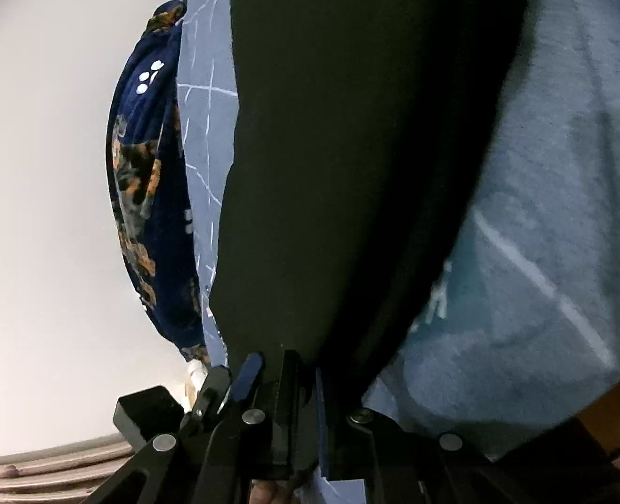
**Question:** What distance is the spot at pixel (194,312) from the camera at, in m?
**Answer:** About 0.616m.

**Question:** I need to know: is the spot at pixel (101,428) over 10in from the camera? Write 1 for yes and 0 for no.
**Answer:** 1

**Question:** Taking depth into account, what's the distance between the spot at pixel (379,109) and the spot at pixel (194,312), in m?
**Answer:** About 0.640m.

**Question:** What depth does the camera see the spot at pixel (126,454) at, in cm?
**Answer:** About 83.9cm.

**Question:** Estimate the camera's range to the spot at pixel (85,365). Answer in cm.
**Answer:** About 71.0cm.

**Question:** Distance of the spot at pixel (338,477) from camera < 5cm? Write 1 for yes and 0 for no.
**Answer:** 0

